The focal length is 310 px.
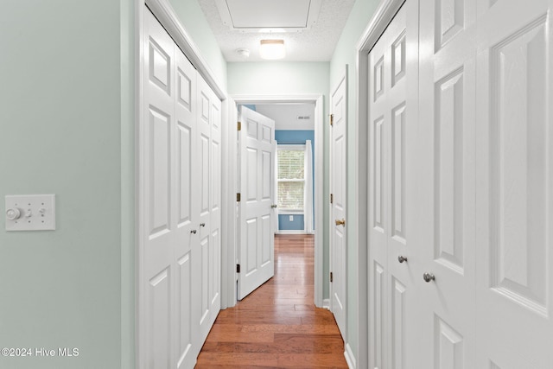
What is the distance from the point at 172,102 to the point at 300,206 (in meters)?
5.87

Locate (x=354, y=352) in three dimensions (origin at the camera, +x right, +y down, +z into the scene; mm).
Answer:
(497, 1066, 1984)

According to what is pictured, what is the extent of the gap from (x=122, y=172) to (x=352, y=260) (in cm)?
154

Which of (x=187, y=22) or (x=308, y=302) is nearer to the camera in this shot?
(x=187, y=22)

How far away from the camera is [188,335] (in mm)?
1961

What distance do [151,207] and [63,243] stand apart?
0.37 m

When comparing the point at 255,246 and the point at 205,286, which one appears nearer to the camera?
the point at 205,286

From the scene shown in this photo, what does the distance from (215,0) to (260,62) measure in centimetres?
106

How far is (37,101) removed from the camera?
1.09 meters

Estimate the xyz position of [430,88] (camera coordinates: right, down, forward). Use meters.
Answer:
(0.52, -0.32, 1.05)

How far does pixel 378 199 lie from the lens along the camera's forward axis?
1653 millimetres

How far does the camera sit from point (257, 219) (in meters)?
3.55

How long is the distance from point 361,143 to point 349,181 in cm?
42

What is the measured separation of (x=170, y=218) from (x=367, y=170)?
115cm

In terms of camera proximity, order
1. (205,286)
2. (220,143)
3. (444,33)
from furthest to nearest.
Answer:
1. (220,143)
2. (205,286)
3. (444,33)

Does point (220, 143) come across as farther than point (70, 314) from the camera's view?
Yes

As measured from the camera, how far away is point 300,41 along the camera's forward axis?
105 inches

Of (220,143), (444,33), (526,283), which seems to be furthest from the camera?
(220,143)

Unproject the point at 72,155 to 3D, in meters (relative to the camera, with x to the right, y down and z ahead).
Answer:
(-0.72, -0.10, 1.10)

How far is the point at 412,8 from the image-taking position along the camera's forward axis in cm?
119

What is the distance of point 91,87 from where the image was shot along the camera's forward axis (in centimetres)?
110

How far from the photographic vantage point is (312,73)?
310cm

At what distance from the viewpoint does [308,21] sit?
230 centimetres
